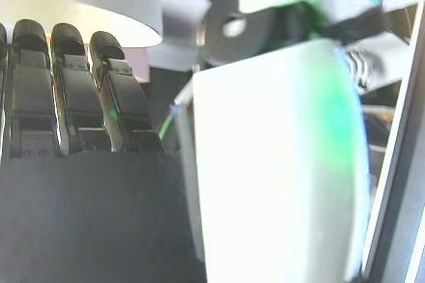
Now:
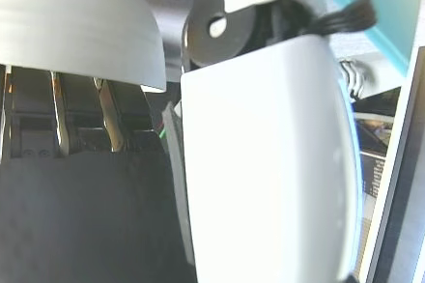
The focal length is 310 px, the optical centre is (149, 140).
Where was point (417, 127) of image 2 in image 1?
[418, 103]
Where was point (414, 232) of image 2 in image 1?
[415, 204]
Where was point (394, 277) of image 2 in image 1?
[395, 250]
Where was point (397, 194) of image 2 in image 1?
[398, 169]
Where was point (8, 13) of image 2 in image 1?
out of view
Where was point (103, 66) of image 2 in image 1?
out of view
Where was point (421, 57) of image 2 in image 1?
[423, 34]
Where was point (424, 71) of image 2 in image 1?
out of view
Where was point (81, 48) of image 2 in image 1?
out of view
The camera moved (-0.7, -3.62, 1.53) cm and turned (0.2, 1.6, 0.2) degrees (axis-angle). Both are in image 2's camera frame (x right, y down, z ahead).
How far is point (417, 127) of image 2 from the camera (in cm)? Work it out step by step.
Match in image 1: (418, 103)
Lens distortion: too large to triangulate
Estimated depth ≈ 43.0 cm
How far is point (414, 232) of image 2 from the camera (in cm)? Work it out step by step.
Match in image 1: (415, 204)
Lens distortion: too large to triangulate
Estimated depth ≈ 40.4 cm
